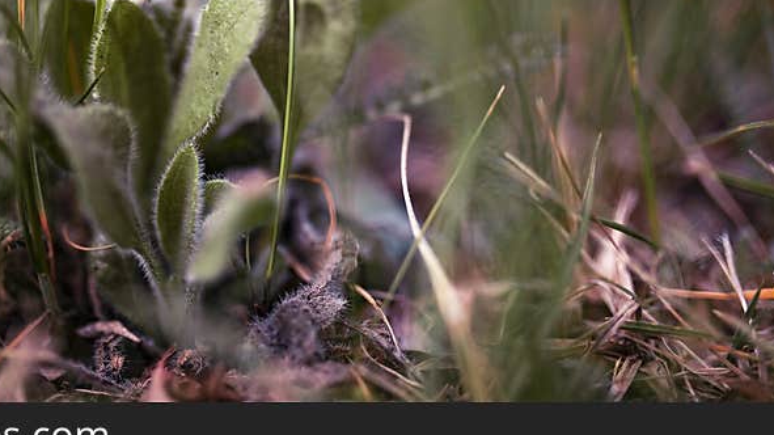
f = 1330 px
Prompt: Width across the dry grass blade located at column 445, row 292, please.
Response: 0.004 metres

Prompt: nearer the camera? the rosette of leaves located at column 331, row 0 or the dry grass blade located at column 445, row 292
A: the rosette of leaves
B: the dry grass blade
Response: B

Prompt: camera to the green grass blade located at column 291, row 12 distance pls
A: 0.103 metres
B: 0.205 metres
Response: B

